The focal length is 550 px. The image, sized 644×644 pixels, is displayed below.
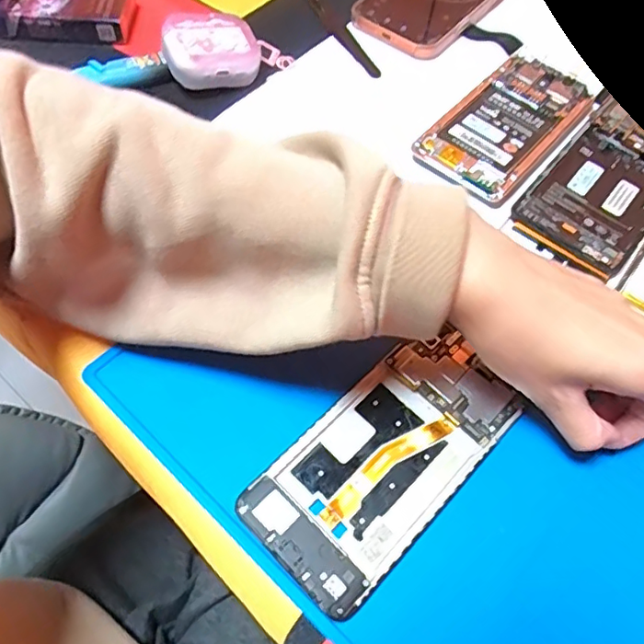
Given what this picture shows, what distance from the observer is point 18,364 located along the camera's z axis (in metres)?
1.161

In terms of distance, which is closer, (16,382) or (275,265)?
(275,265)

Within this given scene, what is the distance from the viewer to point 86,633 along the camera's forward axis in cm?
37.3

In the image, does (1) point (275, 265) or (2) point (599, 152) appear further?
(2) point (599, 152)

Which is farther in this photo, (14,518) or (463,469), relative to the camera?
(14,518)

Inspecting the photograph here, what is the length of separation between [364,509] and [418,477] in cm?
3.0

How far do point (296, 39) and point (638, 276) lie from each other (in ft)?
1.175

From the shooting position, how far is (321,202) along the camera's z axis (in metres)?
0.217

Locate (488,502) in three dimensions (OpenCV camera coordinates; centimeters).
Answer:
(8.0, 8.6, 26.4)

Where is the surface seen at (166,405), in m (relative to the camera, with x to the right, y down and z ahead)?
(-0.080, 0.043, 0.285)

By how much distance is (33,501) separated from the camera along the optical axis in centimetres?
54.8

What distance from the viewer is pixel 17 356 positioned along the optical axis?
3.764ft

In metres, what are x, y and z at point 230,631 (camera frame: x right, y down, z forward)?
(-0.067, 0.228, 0.408)

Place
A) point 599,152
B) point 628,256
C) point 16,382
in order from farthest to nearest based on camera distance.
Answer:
1. point 16,382
2. point 599,152
3. point 628,256

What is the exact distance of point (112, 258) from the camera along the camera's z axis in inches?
9.45

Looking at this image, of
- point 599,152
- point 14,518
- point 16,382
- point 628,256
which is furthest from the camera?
point 16,382

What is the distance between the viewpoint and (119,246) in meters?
0.235

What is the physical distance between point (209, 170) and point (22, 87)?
0.256 ft

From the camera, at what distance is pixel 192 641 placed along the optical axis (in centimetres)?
41.7

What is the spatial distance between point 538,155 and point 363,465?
9.69 inches

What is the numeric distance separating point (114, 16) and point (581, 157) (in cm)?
35.5

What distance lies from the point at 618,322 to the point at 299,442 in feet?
0.505

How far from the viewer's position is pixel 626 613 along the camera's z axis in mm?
246
